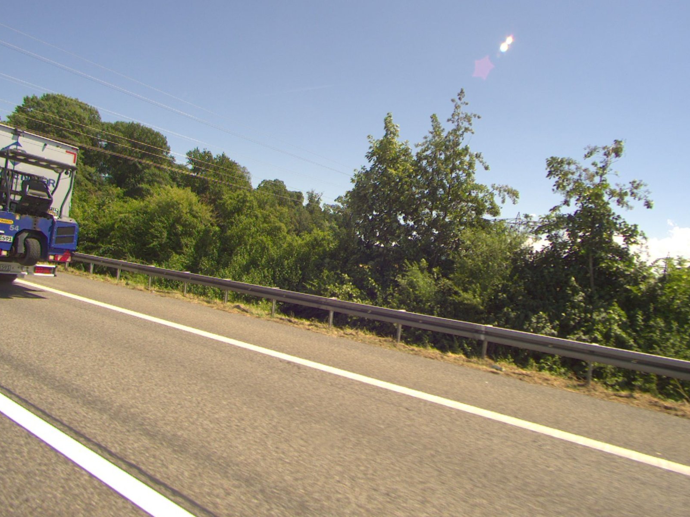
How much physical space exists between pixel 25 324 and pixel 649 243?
506 inches

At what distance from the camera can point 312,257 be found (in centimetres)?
1618

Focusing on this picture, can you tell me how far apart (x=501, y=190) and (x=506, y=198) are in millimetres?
387

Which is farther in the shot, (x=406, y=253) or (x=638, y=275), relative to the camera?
(x=406, y=253)

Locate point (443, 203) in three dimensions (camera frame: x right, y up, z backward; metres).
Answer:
(2.99, 1.59, -12.86)

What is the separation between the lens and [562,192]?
420 inches

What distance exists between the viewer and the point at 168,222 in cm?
2047

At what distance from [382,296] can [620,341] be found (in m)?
5.83

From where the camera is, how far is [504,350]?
10307 mm

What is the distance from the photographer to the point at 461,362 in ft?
27.5

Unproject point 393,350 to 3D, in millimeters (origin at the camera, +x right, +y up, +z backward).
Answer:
(1050, -1905, -9134)

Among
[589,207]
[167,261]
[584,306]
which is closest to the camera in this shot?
[584,306]

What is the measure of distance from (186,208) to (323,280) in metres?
10.1

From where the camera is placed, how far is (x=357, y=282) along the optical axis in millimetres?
13574

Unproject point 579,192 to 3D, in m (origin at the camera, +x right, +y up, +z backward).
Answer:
(6.13, 1.65, -10.97)

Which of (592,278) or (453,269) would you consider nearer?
(592,278)

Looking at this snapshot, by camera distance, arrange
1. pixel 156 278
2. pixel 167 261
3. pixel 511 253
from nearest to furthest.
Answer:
pixel 511 253, pixel 156 278, pixel 167 261

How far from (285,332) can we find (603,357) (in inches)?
249

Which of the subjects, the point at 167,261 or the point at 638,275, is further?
the point at 167,261

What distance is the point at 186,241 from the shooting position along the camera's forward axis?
62.4 feet

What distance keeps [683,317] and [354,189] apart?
31.5ft

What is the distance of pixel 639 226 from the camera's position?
10.3 m

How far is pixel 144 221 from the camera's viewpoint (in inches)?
829
